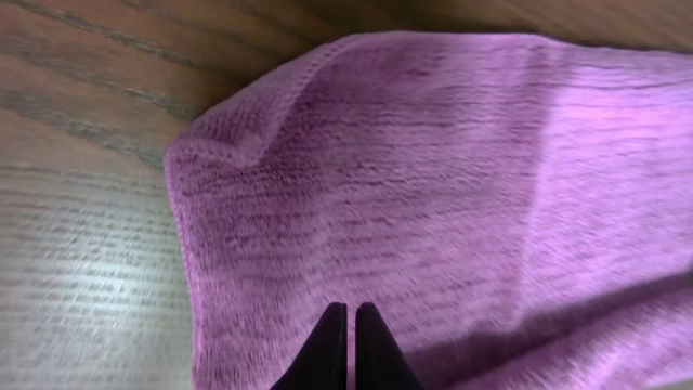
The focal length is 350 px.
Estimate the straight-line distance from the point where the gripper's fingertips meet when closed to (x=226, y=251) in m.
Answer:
0.053

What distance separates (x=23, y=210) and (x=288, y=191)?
0.081m

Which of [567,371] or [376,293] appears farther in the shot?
[567,371]

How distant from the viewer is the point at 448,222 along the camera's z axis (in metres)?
0.154

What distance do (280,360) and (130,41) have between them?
0.400ft

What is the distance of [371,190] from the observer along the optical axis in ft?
0.457

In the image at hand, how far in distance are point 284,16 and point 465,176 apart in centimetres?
9.5

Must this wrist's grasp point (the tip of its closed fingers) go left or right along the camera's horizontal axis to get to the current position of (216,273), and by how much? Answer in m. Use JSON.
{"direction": "left", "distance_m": 0.046}

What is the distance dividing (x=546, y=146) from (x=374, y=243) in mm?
92

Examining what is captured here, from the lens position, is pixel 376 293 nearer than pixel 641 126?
Yes

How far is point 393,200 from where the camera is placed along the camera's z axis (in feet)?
0.470

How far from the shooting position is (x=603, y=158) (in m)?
0.177

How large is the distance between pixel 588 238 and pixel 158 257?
0.668 feet

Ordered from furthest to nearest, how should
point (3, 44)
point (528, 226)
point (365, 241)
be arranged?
point (528, 226) > point (365, 241) > point (3, 44)

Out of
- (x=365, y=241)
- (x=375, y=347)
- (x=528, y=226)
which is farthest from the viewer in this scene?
(x=528, y=226)

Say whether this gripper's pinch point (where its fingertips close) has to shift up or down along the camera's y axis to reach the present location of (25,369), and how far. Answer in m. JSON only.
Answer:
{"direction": "down", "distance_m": 0.024}

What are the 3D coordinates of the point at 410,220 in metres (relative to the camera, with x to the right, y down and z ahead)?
(0.026, 0.010, 0.147)

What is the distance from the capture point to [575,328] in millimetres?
192

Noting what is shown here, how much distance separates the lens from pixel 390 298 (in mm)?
152

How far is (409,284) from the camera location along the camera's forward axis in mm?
154

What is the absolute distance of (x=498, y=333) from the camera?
17.6cm

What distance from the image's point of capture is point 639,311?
0.201 m

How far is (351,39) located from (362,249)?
7.9 centimetres

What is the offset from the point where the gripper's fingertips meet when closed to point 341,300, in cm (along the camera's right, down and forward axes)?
(-0.2, 0.9, 4.9)

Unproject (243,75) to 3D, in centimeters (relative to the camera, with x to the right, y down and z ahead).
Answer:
(-3.6, -4.1, 11.9)

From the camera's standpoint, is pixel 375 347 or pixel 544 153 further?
pixel 544 153

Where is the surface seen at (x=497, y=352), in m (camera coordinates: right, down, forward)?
(0.075, 0.080, 0.178)
